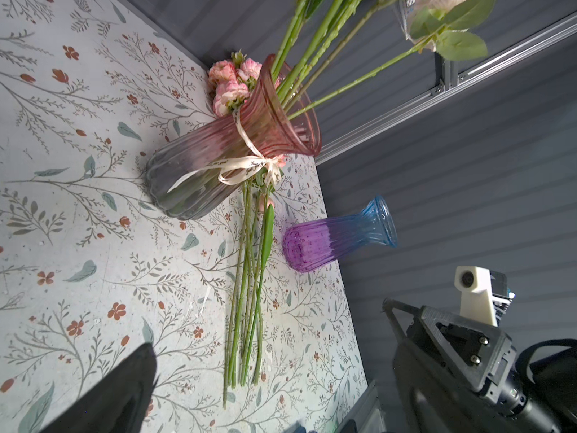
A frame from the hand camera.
With respect to the gripper tips, the lateral displacement of the stem at pixel (415, 48) is 17.3 cm to the right.
The Euclidean distance from the gripper fingertips to the vase at pixel (319, 241) is 42.3 cm.
According to the wrist camera, the stem at pixel (415, 48) sits relative to the claw's center line at 12.6 cm up.
The stem at pixel (415, 48) appears at a camera distance of 29.0 cm.
